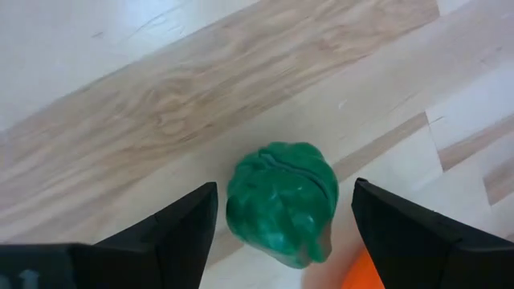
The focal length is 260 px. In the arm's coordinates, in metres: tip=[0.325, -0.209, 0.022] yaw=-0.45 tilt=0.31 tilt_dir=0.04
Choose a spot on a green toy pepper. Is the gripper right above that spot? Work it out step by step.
Green toy pepper: at (283, 189)
Spot straight below the gripper: (283, 192)
Offset right in the picture ≈ -0.004 m
Offset up in the picture ≈ 0.006 m
Picture right, in the arm's axes = (cos(yaw), sin(yaw)) = (cos(-0.45), sin(-0.45)) = (0.900, -0.435)
Picture up, in the arm's axes = (-sin(yaw), cos(yaw)) = (0.435, 0.900)
Move = offset right · picture right + offset up · picture up = -0.004 · (0.900, -0.435) + 0.006 · (0.435, 0.900) = (-0.001, 0.007) m
New position = tip + move = (0.325, -0.209) + (-0.001, 0.007) = (0.324, -0.202) m
Distance to move = √((-0.001)² + 0.007²) = 0.007 m
Lined up (within 0.02 m)? 0.007 < 0.02, so yes
